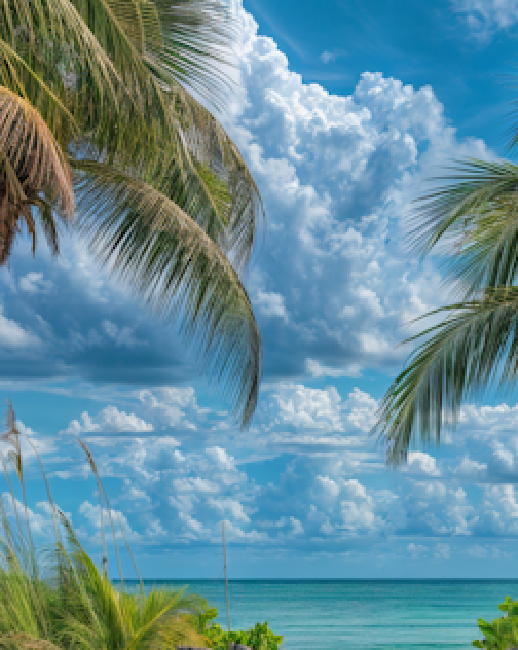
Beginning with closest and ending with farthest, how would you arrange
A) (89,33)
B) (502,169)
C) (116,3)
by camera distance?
1. (89,33)
2. (116,3)
3. (502,169)

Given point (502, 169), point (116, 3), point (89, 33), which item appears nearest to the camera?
point (89, 33)

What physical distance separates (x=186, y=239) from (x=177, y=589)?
13.1 ft

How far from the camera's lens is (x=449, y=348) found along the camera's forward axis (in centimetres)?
1099

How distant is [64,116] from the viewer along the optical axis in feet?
32.8

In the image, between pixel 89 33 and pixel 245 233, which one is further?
pixel 245 233

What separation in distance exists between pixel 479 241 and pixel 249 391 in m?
3.60

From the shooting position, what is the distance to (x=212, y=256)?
1026cm

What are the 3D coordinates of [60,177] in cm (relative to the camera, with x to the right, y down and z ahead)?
(-149, -110, 781)

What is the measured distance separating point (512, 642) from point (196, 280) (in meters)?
5.04

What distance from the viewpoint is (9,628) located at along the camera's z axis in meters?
6.21

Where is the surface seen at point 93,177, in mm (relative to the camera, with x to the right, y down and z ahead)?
(-1726, -1533, 10856)

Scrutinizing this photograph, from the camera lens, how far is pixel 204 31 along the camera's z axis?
12362 mm

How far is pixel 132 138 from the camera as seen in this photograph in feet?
33.8

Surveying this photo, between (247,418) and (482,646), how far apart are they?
3.87m

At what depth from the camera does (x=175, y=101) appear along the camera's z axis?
11.5 meters

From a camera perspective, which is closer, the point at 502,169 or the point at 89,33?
the point at 89,33

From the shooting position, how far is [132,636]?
6.67m

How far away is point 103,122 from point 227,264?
75.5 inches

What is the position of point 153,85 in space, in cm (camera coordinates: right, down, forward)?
(-95, -221, 953)

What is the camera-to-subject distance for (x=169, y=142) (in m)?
10.3

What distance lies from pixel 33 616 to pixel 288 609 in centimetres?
3975

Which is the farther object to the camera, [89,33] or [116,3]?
[116,3]
